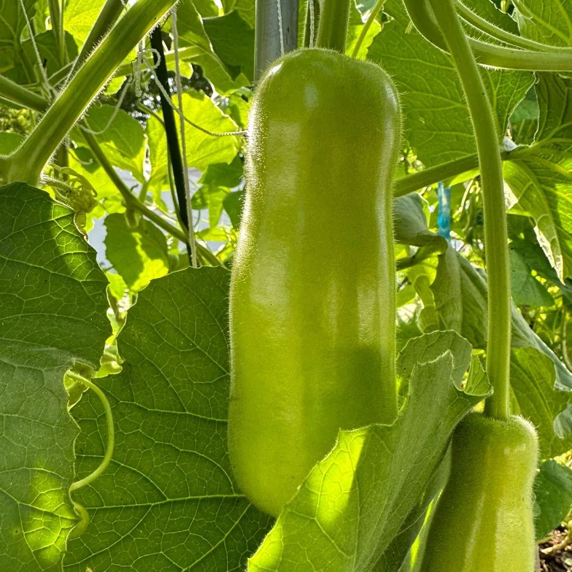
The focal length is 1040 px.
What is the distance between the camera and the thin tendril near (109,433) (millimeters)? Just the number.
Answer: 534
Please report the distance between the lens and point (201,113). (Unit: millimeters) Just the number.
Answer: 924
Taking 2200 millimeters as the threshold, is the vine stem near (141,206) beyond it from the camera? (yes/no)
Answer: No.
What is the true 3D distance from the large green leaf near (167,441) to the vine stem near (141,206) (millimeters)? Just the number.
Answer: 370
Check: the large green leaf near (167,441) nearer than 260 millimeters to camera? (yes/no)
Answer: No.
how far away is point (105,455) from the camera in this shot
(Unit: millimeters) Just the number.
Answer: 534
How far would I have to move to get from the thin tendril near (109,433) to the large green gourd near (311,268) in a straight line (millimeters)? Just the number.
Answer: 154
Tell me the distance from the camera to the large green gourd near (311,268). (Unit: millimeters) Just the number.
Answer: 452
